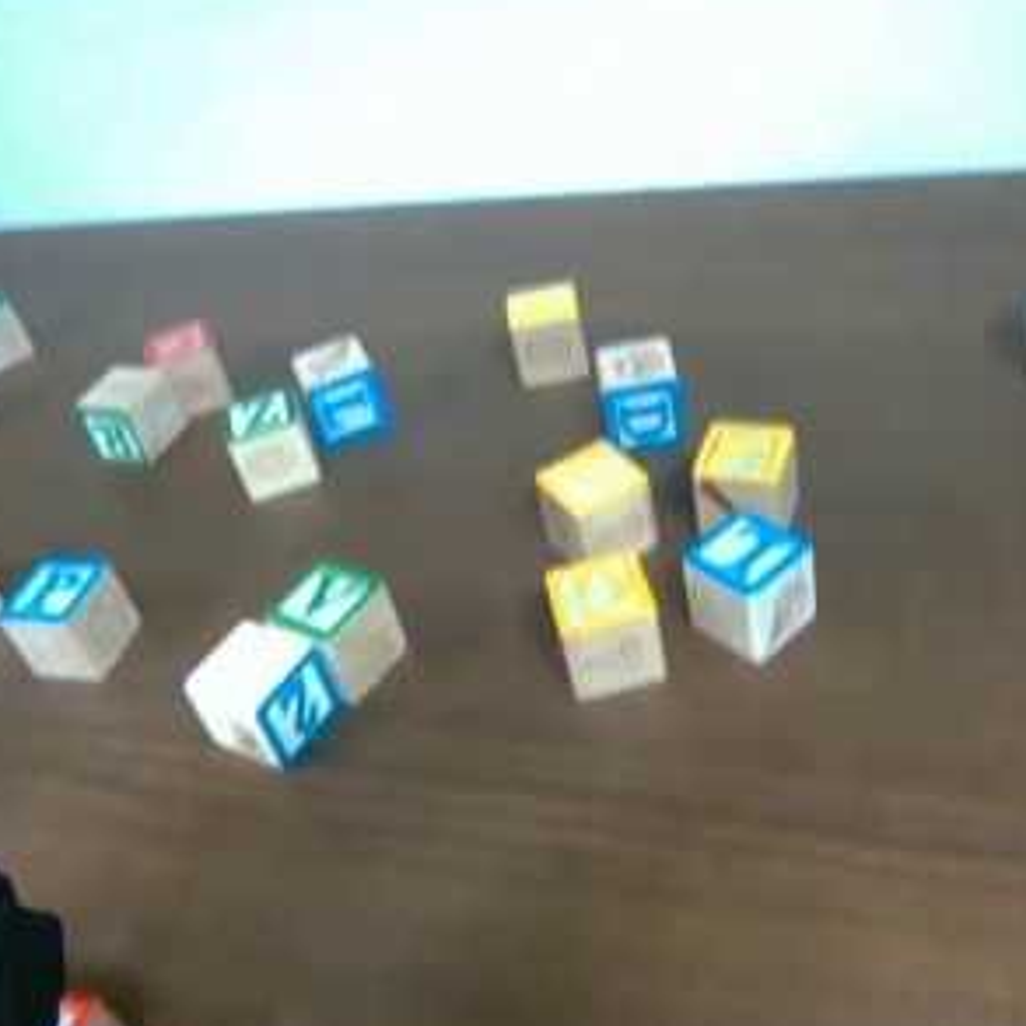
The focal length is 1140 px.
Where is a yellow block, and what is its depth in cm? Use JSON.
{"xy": [604, 597], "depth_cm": 35.4}
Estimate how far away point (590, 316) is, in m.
0.546
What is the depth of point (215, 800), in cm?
35.8
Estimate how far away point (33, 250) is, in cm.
71.6
